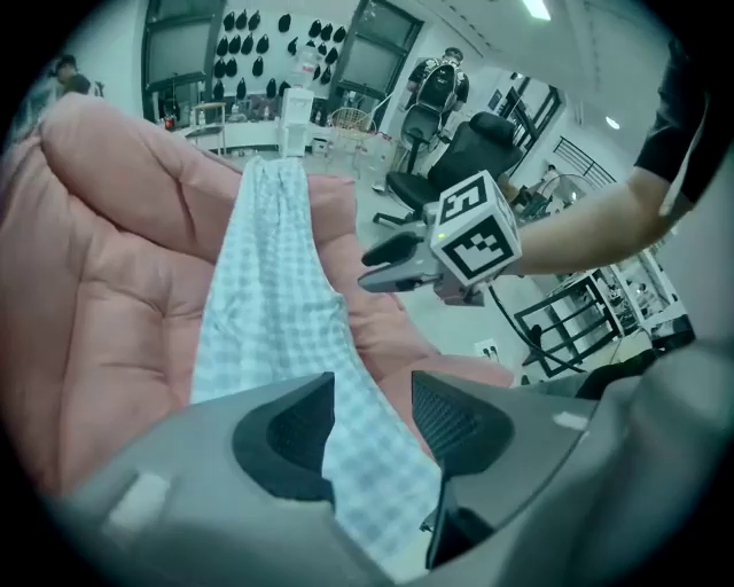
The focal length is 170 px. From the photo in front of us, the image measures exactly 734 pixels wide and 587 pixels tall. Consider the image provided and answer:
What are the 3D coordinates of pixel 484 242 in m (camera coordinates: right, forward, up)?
(0.096, 0.128, 0.038)

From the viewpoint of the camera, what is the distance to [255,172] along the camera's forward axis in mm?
274

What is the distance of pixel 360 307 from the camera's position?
434 mm

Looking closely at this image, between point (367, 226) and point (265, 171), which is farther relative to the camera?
point (367, 226)

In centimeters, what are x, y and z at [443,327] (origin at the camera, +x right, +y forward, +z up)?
(47.6, 107.2, -26.5)

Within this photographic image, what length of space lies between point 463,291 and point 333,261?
358 mm

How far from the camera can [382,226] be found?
1.439 meters

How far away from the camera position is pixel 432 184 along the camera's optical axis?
1162 mm

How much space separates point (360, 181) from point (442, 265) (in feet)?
6.884

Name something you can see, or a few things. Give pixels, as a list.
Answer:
- checked cloth [268, 310]

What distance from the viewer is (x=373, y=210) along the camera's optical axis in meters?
1.554

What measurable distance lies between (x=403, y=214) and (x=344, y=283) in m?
1.464

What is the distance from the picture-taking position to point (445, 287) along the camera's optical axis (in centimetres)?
19.3

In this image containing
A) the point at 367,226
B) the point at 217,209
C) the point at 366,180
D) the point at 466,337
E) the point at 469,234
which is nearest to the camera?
the point at 469,234

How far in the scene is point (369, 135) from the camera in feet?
6.564

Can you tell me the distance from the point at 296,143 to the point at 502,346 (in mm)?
3088

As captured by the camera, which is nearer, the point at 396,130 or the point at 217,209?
the point at 217,209

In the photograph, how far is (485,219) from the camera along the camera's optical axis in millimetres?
115
